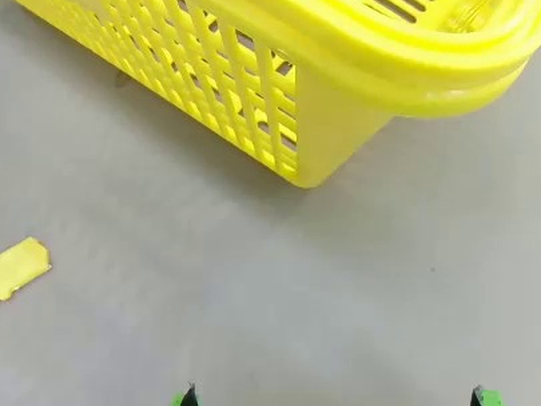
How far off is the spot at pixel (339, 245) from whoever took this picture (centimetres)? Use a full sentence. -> The spot at pixel (339, 245) appears at a camera distance of 25.8 centimetres.
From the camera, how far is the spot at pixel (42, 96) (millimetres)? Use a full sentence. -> In camera coordinates, the spot at pixel (42, 96) has a depth of 283 millimetres.
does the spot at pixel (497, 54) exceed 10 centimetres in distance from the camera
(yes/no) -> no
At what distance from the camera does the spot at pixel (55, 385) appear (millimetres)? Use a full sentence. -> Seen from the camera, the spot at pixel (55, 385) lies at a depth of 234 millimetres.
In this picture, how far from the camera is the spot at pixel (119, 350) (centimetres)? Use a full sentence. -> The spot at pixel (119, 350) is at a depth of 24.1 centimetres.
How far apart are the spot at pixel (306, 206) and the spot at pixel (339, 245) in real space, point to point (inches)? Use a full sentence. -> The 3D distance between the spot at pixel (306, 206) and the spot at pixel (339, 245) comes to 1.1 inches.
